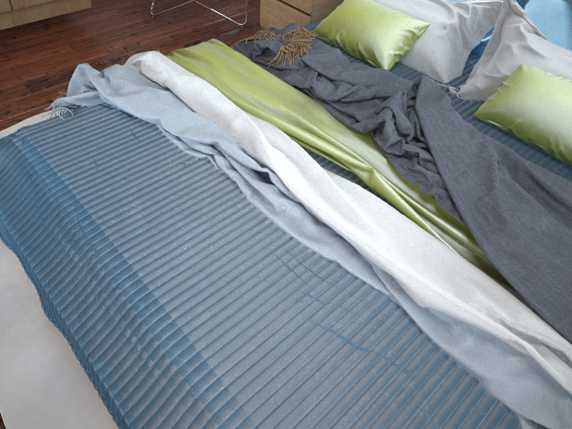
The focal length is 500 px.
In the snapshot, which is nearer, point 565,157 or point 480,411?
point 480,411

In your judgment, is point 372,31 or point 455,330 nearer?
point 455,330

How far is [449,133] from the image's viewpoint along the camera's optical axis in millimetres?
1647

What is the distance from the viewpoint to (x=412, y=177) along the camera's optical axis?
1566mm

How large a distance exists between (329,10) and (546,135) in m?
1.48

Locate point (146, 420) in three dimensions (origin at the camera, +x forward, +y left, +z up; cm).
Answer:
(122, 31, -45)

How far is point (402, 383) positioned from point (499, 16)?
1.61 meters

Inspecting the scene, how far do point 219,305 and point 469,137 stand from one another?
964 millimetres

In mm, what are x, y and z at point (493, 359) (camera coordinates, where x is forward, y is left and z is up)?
(1211, -469, -321)

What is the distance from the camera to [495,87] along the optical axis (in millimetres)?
1966

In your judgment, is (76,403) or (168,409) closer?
(168,409)

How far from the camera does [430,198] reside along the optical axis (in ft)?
5.06

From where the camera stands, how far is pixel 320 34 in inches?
91.4

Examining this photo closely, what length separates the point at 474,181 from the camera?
150cm

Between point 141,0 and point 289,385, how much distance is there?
2.91 meters

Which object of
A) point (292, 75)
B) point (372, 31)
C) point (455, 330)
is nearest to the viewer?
point (455, 330)

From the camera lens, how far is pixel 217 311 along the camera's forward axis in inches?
52.2

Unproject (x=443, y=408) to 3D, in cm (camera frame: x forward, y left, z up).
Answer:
(120, -34, -42)

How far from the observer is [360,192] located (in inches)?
62.0

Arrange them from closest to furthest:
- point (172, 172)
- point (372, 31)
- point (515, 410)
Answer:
point (515, 410), point (172, 172), point (372, 31)

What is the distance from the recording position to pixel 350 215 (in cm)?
151

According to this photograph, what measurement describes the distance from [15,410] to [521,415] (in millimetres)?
1234

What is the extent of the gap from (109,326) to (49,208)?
0.46 meters
